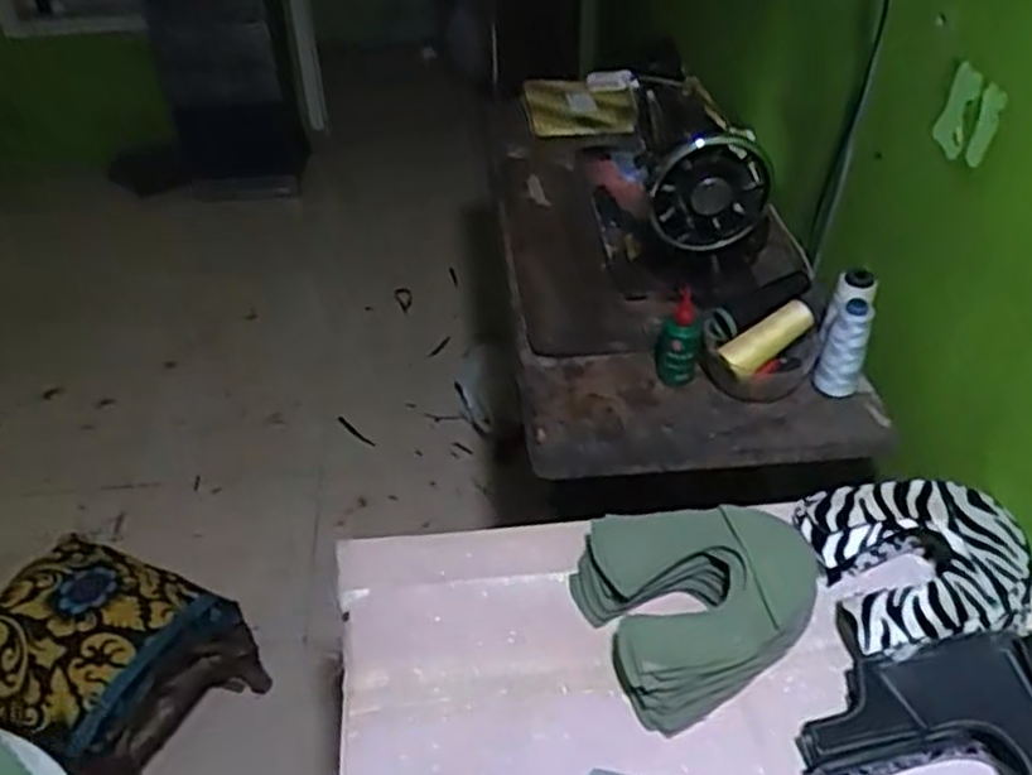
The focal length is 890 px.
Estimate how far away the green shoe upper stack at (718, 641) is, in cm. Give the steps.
Edges: (568, 586), (818, 586)
Physical size ≈ 20.9 cm
Size in pixels = 818 - 568 = 250 px
Depth = focal length · physical size / size in pixels = 890 · 20.9 / 250 = 74.4 cm
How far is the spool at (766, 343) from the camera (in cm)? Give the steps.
Edges: (728, 366), (811, 311)
Physical size ≈ 10.8 cm
Size in pixels = √((811 - 728)² + (366 - 311)²) = 100 px
Depth = focal length · physical size / size in pixels = 890 · 10.8 / 100 = 96.1 cm
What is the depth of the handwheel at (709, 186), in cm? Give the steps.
Edges: (647, 191), (770, 191)
Physical size ≈ 13.6 cm
Size in pixels = 770 - 647 = 123 px
Depth = focal length · physical size / size in pixels = 890 · 13.6 / 123 = 98.4 cm
